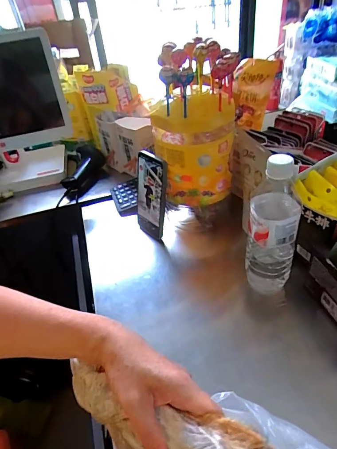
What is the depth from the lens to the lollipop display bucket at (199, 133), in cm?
53.9
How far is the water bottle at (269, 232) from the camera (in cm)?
45.7
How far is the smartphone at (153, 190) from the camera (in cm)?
59.8
